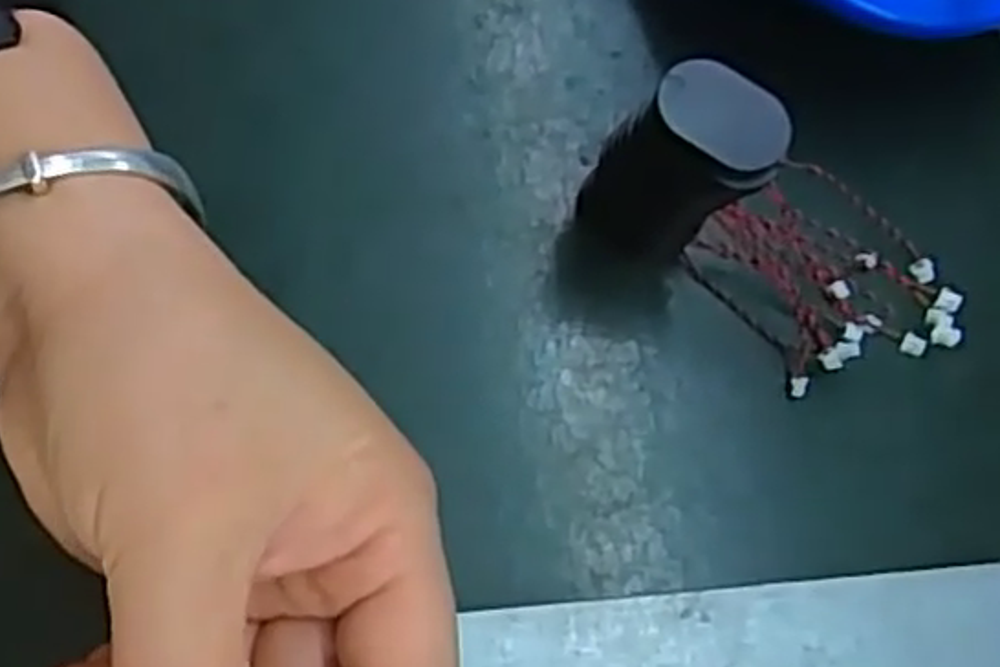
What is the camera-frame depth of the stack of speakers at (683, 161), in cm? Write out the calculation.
Opposite edges: (756, 84), (613, 255)
True span parallel to the image plane ~ 5.2 cm
Apparent span = sqrt((756 - 613)**2 + (255 - 84)**2) = 223 px
Focal length ~ 1170 px
Distance from the camera = focal length * true span / apparent span = 1170 * 5.2 / 223 = 27.3 cm
